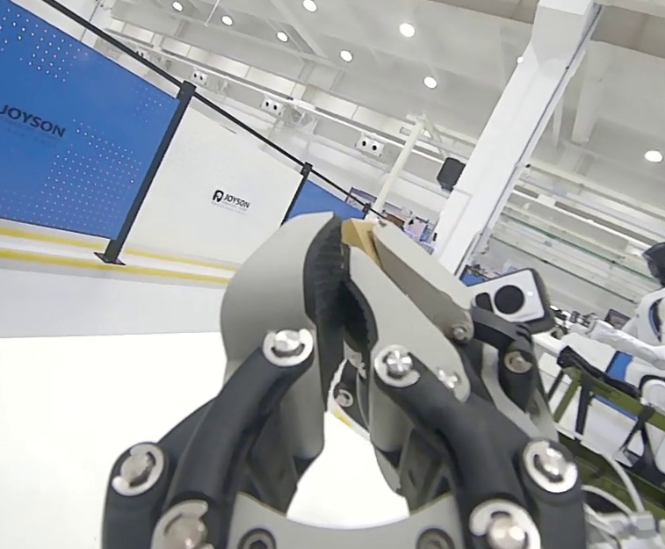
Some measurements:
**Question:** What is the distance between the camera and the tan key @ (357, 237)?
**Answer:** 151 mm.

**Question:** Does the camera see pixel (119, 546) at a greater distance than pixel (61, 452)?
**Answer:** No.

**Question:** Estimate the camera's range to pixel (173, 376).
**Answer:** 554 mm.

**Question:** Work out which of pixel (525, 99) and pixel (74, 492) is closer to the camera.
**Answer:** Pixel (74, 492).

